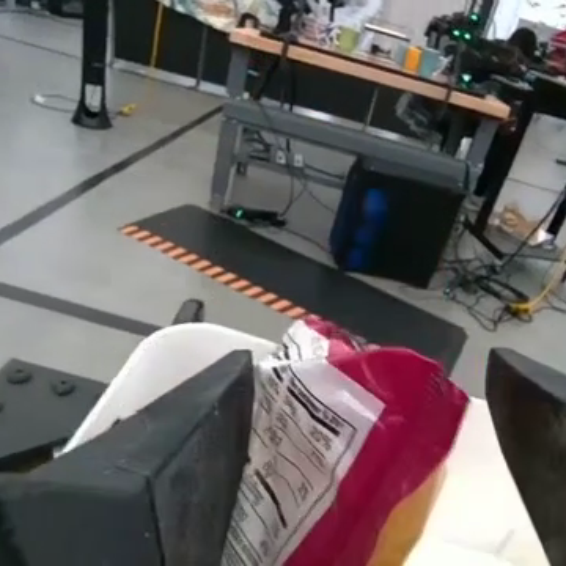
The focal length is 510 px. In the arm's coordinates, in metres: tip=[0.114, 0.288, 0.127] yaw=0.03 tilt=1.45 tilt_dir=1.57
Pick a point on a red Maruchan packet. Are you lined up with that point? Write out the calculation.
Red Maruchan packet: pixel (360, 403)
Where the gripper would land, going straight down: (353, 415)
Error right in the picture ≈ 0.001 m
Error up in the picture ≈ 0.002 m
Picture right, in the arm's axes = (cos(yaw), sin(yaw)) = (cos(0.03), sin(0.03)) = (1.000, 0.030)
Picture up, in the arm's axes = (-sin(yaw), cos(yaw)) = (-0.030, 1.000)
Move = error right × picture right + error up × picture up = 0.001 × (1.000, 0.030) + 0.002 × (-0.030, 1.000) = (0.001, 0.002) m
Goal = tip + move = (0.114, 0.288) + (0.001, 0.002) = (0.115, 0.290) m
Length of the move = √(0.001² + 0.002²) = 0.002 m
Lined up (within 0.02 m)? 0.002 < 0.02, so yes
